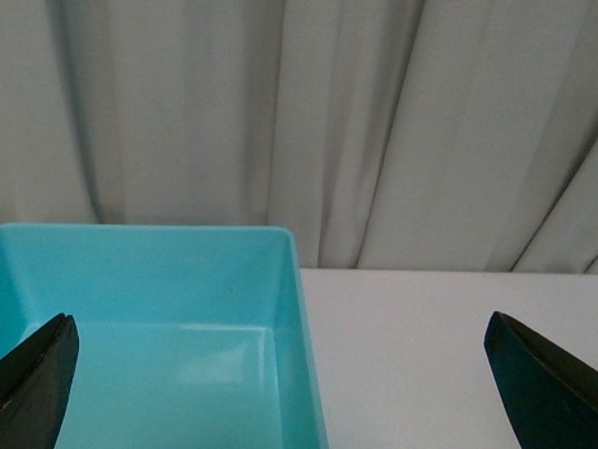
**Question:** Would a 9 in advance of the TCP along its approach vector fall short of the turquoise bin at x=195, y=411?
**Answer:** no

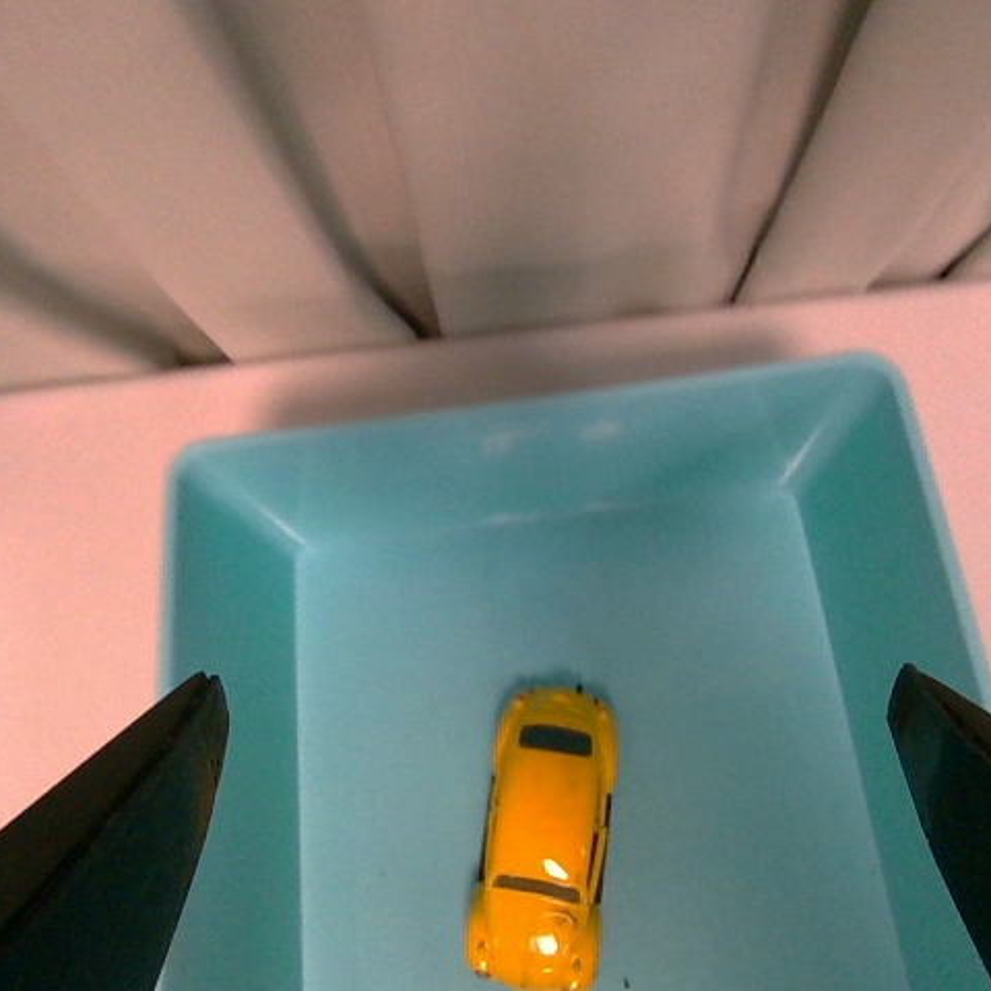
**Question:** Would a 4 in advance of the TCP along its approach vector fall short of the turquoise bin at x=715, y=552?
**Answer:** yes

